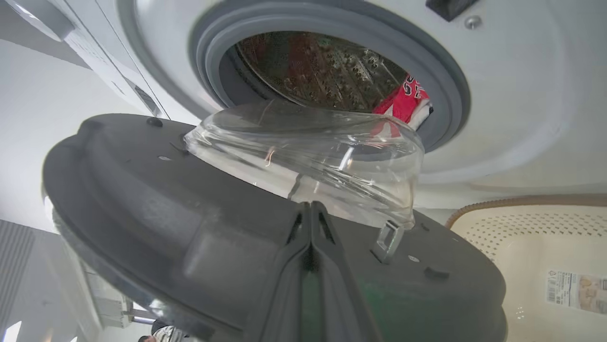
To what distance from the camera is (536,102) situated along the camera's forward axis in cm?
15.6

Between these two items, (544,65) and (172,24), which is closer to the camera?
(544,65)

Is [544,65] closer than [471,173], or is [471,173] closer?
[544,65]

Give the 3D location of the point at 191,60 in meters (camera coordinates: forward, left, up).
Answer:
(0.258, 0.123, 0.122)

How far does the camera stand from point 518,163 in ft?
0.767

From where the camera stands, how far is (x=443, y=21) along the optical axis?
131 mm

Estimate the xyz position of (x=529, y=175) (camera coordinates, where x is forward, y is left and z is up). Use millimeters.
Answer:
(241, -247, -6)

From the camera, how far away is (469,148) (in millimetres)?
245

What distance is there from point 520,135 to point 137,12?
35.4 centimetres

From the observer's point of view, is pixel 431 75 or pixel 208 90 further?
pixel 208 90

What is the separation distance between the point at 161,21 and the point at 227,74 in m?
0.089

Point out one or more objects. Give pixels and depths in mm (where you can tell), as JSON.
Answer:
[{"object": "clothes", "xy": [403, 101]}, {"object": "latch hook", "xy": [386, 240]}, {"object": "rubber ring", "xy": [455, 104]}, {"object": "glass bowl", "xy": [308, 138]}, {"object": "drum", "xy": [322, 62]}, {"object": "machine", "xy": [512, 104], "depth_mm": 169}]

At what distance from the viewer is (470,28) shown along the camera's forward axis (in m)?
0.128

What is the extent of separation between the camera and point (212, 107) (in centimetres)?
36.6

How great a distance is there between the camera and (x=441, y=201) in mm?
427

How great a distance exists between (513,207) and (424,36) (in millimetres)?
320

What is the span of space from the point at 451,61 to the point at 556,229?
333 millimetres

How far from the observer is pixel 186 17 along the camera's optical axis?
19.2 cm
